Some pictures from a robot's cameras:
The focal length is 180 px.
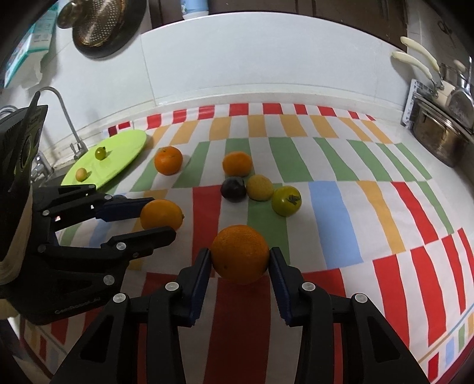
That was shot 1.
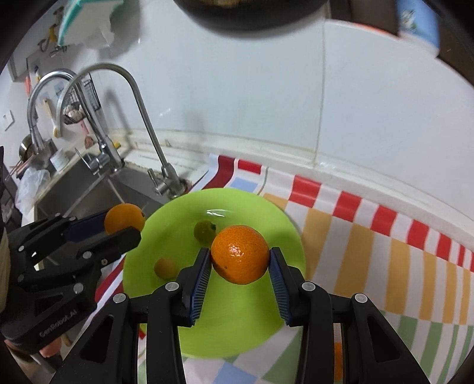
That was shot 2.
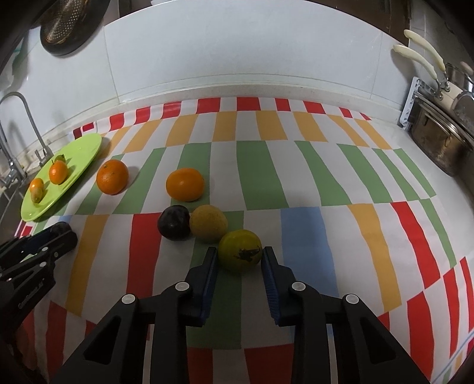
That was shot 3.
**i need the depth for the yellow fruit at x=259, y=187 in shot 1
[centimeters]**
18.1 cm

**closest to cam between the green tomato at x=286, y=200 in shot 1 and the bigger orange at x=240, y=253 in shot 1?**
the bigger orange

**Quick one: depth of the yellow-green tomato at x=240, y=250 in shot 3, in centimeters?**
10.7 cm

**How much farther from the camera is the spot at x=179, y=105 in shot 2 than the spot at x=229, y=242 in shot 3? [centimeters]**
18.5 cm

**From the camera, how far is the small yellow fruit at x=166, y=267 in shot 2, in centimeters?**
18.4 cm

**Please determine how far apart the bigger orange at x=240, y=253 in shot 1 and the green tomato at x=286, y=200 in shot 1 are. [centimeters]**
8.2 cm

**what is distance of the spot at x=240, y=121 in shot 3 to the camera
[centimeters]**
26.9 cm

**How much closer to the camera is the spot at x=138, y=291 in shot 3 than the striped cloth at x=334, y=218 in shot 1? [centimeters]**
6.0 cm

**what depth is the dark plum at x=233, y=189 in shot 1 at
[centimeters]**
18.2 cm

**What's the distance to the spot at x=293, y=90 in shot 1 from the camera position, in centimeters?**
35.3 cm

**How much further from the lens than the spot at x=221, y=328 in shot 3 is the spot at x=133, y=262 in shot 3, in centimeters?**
2.8 cm

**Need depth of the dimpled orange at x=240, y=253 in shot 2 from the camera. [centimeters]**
10.3 cm

